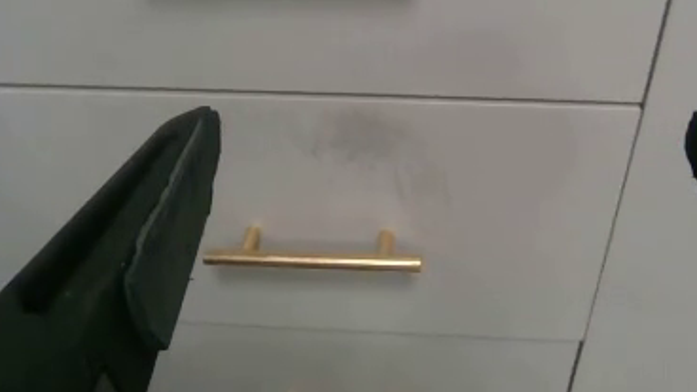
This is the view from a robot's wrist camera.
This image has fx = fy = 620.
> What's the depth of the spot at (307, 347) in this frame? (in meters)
approximately 0.585m
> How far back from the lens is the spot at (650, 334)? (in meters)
approximately 0.538m
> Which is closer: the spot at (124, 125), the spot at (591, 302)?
the spot at (124, 125)
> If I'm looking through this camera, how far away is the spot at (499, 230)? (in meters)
approximately 0.462m
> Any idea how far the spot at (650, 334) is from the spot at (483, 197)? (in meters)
approximately 0.231m
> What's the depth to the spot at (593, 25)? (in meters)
approximately 0.344m
